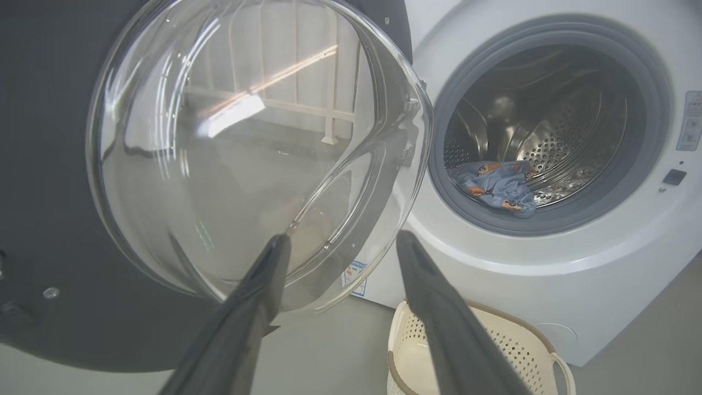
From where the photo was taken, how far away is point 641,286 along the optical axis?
0.41 meters

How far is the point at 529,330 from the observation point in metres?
0.48

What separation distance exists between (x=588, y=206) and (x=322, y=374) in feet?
1.77

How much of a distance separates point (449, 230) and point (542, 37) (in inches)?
12.82

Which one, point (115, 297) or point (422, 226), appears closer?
point (115, 297)

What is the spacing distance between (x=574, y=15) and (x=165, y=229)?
477 millimetres

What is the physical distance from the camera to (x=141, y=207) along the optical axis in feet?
0.52

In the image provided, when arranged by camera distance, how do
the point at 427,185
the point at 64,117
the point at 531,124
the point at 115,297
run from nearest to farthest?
the point at 64,117 < the point at 115,297 < the point at 427,185 < the point at 531,124

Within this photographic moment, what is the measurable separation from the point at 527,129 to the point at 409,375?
0.62 metres

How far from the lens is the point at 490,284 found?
50.2cm

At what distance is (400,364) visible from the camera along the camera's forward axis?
1.698 feet

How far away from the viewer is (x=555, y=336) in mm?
502

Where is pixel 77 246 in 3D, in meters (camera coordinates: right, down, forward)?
(-0.161, 0.033, 0.151)

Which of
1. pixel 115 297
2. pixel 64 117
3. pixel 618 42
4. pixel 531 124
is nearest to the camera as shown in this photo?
pixel 64 117

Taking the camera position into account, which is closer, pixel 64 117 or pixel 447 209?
pixel 64 117

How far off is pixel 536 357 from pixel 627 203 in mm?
305

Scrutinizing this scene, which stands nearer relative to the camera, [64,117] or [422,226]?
[64,117]

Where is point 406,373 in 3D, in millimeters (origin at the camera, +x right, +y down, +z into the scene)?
(108, 355, 513)

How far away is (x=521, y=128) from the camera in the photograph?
654mm

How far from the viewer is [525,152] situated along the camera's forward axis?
0.67 meters

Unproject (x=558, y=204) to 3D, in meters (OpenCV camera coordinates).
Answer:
(0.361, 0.024, 0.457)

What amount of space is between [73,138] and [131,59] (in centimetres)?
5.2

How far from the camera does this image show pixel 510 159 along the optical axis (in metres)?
0.69
